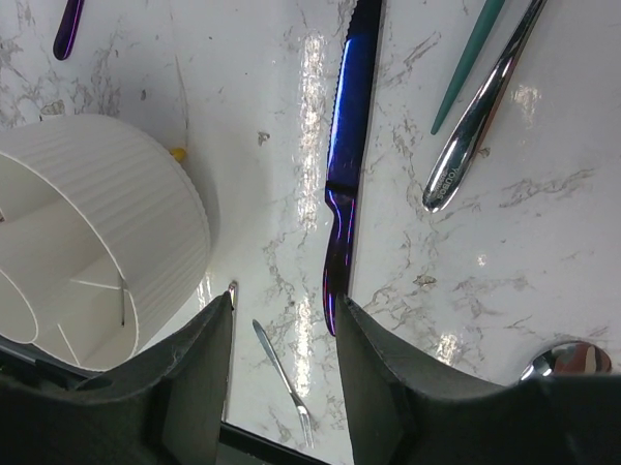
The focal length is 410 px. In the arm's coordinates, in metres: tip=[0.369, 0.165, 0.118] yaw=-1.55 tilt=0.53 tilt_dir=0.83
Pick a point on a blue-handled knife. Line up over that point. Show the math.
Blue-handled knife: pixel (348, 126)
Where the gripper would land: (353, 204)
Gap right in the picture ≈ -0.006 m
Gap up in the picture ≈ 0.044 m
Picture right, in the arm's axes = (cos(yaw), sin(yaw)) = (cos(-1.55), sin(-1.55)) = (0.021, -1.000)
Picture up, in the arm's axes = (-sin(yaw), cos(yaw)) = (1.000, 0.021)
Move = gap right · picture right + gap up · picture up = -0.006 · (0.021, -1.000) + 0.044 · (1.000, 0.021) = (0.044, 0.007) m
Target = tip + move = (0.369, 0.165) + (0.044, 0.007) = (0.413, 0.172) m
Length of the move = √(0.044² + 0.007²) = 0.045 m
Lined up before the move (within 0.02 m)? 0.045 ≥ 0.02, so no
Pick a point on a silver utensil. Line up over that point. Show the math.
Silver utensil: pixel (304, 417)
Where the gripper would land: (353, 204)
Gap right in the picture ≈ -0.030 m
Gap up in the picture ≈ -0.213 m
Picture right, in the arm's axes = (cos(yaw), sin(yaw)) = (cos(-1.55), sin(-1.55)) = (0.021, -1.000)
Picture up, in the arm's axes = (-sin(yaw), cos(yaw)) = (1.000, 0.021)
Move = gap right · picture right + gap up · picture up = -0.030 · (0.021, -1.000) + (-0.213) · (1.000, 0.021) = (-0.214, 0.026) m
Target = tip + move = (0.369, 0.165) + (-0.214, 0.026) = (0.155, 0.191) m
Length of the move = √((-0.214)² + 0.026²) = 0.216 m
Lined up before the move (within 0.02 m)? 0.216 ≥ 0.02, so no
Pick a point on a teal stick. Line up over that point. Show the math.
Teal stick: pixel (486, 25)
Where the gripper would land: (353, 204)
Gap right in the picture ≈ 0.051 m
Gap up in the picture ≈ 0.091 m
Picture right, in the arm's axes = (cos(yaw), sin(yaw)) = (cos(-1.55), sin(-1.55)) = (0.021, -1.000)
Picture up, in the arm's axes = (-sin(yaw), cos(yaw)) = (1.000, 0.021)
Move = gap right · picture right + gap up · picture up = 0.051 · (0.021, -1.000) + 0.091 · (1.000, 0.021) = (0.092, -0.049) m
Target = tip + move = (0.369, 0.165) + (0.092, -0.049) = (0.461, 0.116) m
Length of the move = √(0.092² + (-0.049)²) = 0.104 m
Lined up before the move (within 0.02 m)? 0.104 ≥ 0.02, so no
